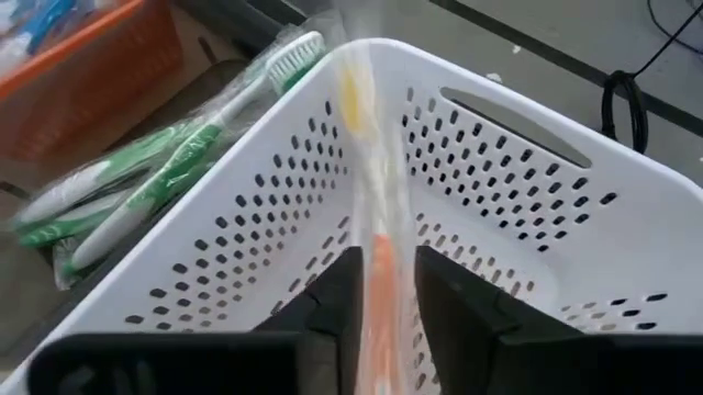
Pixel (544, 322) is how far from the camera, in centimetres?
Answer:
6.1
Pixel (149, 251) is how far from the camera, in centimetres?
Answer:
11.1
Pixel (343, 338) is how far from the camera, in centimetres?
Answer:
6.1
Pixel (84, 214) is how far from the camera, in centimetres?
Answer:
18.8
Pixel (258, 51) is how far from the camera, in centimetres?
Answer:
23.5
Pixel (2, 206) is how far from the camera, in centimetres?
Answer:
19.8
